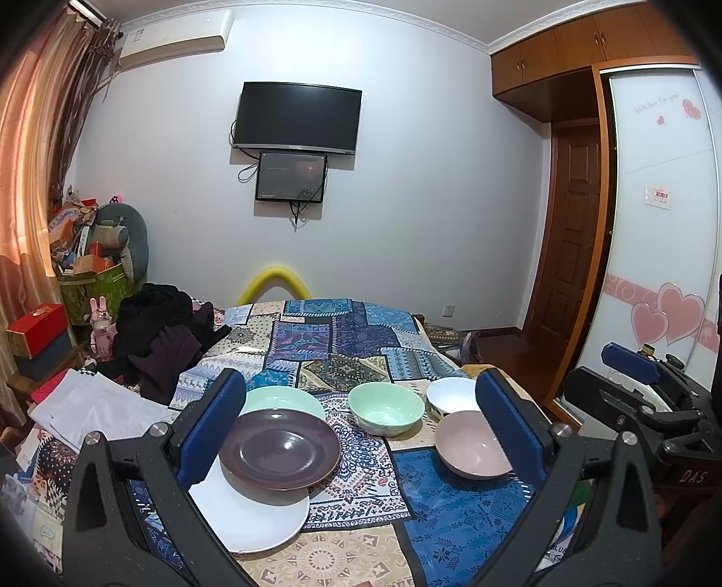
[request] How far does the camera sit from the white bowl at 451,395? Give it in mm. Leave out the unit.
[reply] 570
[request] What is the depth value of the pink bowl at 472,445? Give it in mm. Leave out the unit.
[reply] 408
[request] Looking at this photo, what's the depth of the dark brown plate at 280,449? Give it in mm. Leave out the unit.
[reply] 380
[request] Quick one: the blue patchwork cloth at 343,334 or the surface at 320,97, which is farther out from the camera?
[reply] surface at 320,97
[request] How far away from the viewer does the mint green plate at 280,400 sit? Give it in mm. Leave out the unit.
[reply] 530
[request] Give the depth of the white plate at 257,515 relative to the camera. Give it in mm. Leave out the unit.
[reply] 262
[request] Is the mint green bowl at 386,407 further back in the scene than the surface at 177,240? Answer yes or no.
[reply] no
